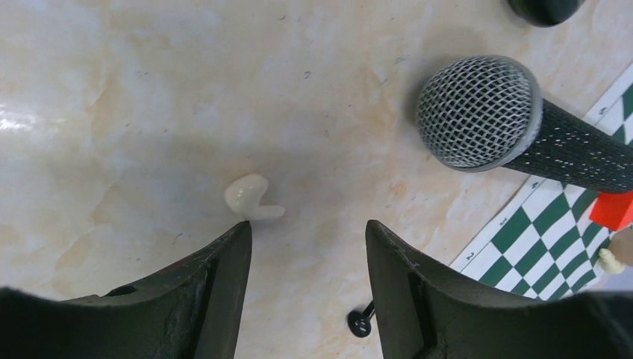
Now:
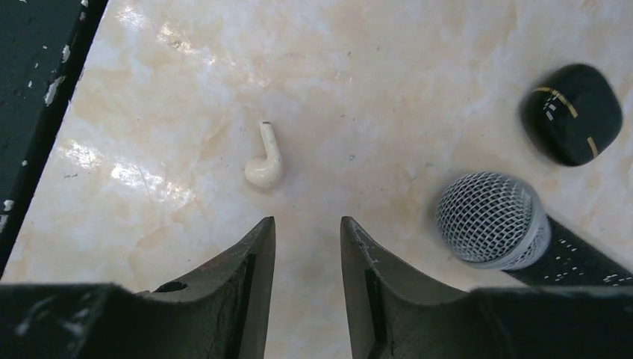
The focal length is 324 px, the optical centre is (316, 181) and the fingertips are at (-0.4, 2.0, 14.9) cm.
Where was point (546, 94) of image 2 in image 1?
out of view
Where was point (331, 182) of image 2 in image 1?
[288, 114]
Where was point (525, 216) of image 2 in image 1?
[526, 107]
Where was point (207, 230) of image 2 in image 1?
[146, 220]
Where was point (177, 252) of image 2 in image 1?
[117, 256]
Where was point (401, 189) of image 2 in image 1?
[372, 98]
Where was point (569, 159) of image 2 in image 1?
[551, 19]
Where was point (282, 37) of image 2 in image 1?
out of view
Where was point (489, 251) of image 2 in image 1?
[487, 156]
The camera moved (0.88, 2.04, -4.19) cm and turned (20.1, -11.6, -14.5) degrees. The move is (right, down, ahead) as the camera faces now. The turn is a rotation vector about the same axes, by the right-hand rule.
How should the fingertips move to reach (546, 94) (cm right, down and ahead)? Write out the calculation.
Same point in image 1: out of view, so can't triangulate
Depth by eye ≈ 16.9 cm
Right of the camera = (x − centre x) × depth ÷ focal length = (546 − 316) × 16.9 ÷ 324 = 12.0 cm
Down from the camera = (y − centre y) × depth ÷ focal length = (94 − 181) × 16.9 ÷ 324 = -4.5 cm
Offset = (right, down, depth) − fingertips = (12.0, -4.5, 16.9) − (-0.4, 2.0, 14.9) = (12.4, -6.5, 2.0) cm
Between the fingers? no
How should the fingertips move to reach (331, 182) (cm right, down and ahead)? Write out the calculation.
Same point in image 1: (288, 114)
Lens distortion: small
With the camera's turn undone = (288, 114) rotated by (-20.1, 11.6, 14.5) degrees = (357, 232)
Shift in y = 232 − 182 = 50 px
Pixels from centre = 232 − 181 = 51 px
Depth = (focal length × move down − pixels from centre × move ahead) ÷ shift = (324 × 2.04 − 51 × (-4.19)) ÷ 50 = (660.96 − (-213.69)) ÷ 50 = 874.65 ÷ 50 = 17.5 cm
Right of the camera = (x − centre x) × depth ÷ focal length = (331 − 316) × 17.5 ÷ 324 = 0.8 cm
Down from the camera = (y − centre y) × depth ÷ focal length = (182 − 181) × 17.5 ÷ 324 = 0.1 cm
Offset = (right, down, depth) − fingertips = (0.8, 0.1, 17.5) − (-0.4, 2.0, 14.9) = (1.2, -1.9, 2.6) cm
Between the fingers? no
